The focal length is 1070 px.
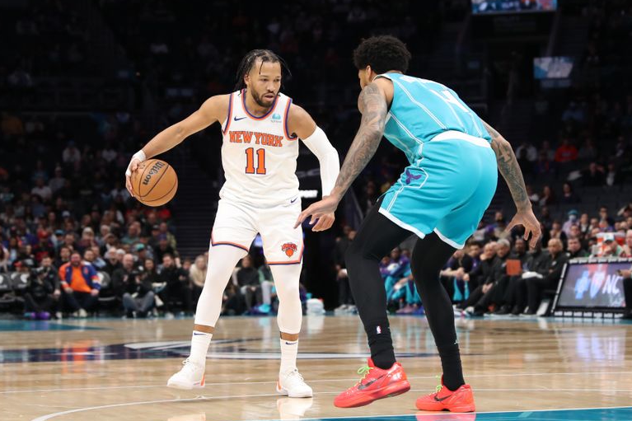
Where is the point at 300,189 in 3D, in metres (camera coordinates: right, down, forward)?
(-0.34, -0.46, 22.94)

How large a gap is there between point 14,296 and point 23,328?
11.4 feet

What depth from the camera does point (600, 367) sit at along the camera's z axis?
8.14 metres

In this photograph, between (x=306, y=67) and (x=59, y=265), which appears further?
(x=306, y=67)

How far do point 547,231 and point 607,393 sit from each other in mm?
14254

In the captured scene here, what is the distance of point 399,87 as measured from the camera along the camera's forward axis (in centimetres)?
554

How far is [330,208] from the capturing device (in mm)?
5223

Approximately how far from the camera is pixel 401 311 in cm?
2012

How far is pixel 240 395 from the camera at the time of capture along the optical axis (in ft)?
21.2

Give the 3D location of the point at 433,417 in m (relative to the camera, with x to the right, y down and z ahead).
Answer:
(0.59, 1.05, 5.41)

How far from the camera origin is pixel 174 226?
83.9 ft

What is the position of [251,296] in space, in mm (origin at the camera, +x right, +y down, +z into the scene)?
(-1256, 1674, 20824)

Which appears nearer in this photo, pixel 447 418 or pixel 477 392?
pixel 447 418

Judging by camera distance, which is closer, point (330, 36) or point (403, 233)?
point (403, 233)

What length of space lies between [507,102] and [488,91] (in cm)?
63

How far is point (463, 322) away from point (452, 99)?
10.5m

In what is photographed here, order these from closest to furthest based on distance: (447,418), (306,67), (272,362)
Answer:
(447,418) → (272,362) → (306,67)

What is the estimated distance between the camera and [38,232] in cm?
2157

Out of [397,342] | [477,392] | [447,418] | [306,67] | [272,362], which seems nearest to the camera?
[447,418]

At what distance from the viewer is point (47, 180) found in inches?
1011

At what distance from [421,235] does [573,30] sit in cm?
2590

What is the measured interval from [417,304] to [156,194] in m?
13.7

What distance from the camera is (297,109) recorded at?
673cm
